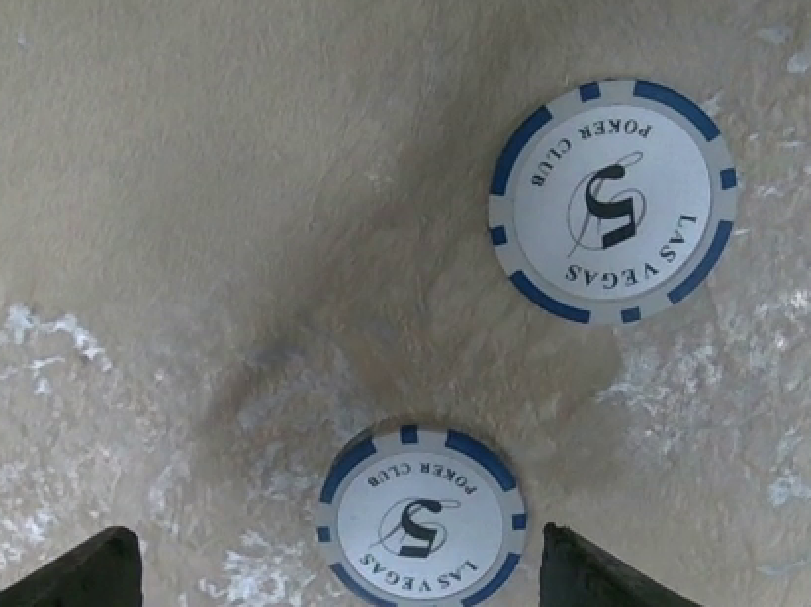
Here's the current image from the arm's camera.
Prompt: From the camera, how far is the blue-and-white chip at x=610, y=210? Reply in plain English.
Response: I'd say 141mm.

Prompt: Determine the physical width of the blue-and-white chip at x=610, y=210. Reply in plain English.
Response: Best guess: 40mm.

